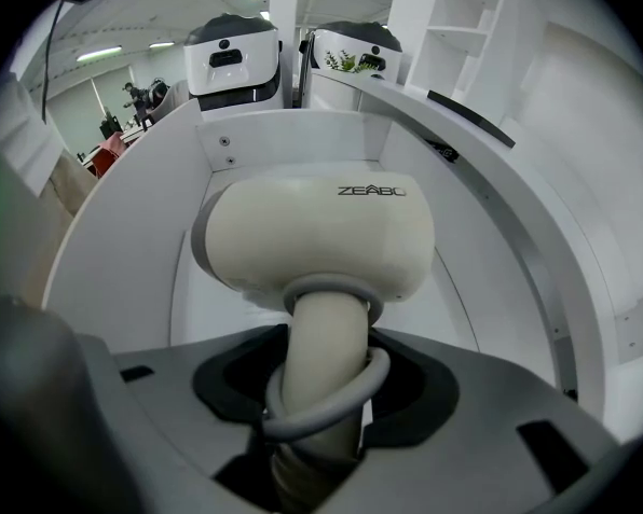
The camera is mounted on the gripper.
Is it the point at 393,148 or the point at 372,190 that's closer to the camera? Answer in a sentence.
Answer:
When the point at 393,148 and the point at 372,190 are compared by distance to the camera, the closer is the point at 372,190.
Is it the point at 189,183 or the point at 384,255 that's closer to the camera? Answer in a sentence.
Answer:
When the point at 189,183 and the point at 384,255 are compared by distance to the camera, the closer is the point at 384,255.
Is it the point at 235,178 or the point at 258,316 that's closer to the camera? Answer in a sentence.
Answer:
When the point at 235,178 and the point at 258,316 are compared by distance to the camera, the closer is the point at 258,316.
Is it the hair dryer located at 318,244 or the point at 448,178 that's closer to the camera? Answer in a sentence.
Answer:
When the hair dryer located at 318,244 and the point at 448,178 are compared by distance to the camera, the closer is the hair dryer located at 318,244.
